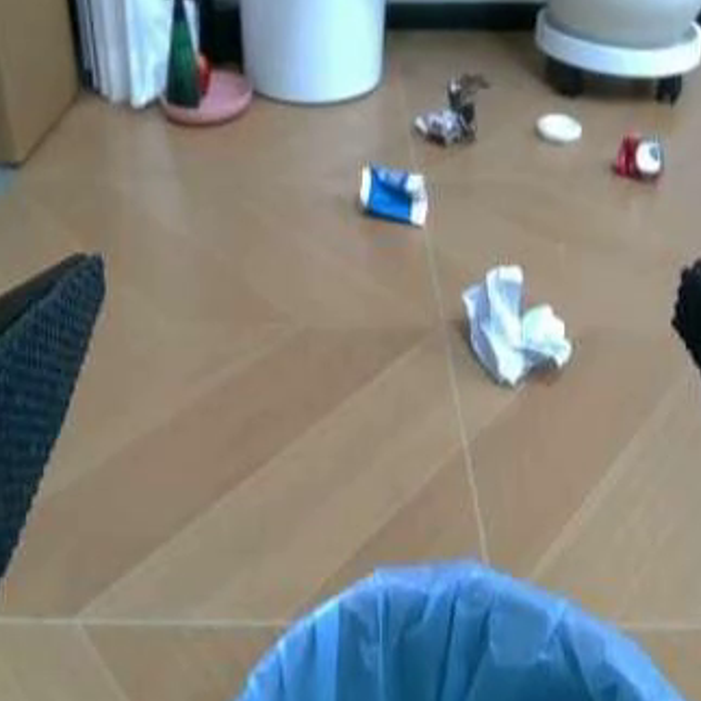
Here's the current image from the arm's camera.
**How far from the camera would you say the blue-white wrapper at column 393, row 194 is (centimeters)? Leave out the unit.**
121.9

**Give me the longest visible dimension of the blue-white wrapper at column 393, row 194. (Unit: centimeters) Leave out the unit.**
11.6

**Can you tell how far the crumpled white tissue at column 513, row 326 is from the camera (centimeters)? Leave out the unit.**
92.4

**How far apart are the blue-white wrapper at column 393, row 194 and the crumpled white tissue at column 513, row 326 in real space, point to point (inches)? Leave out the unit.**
14.1

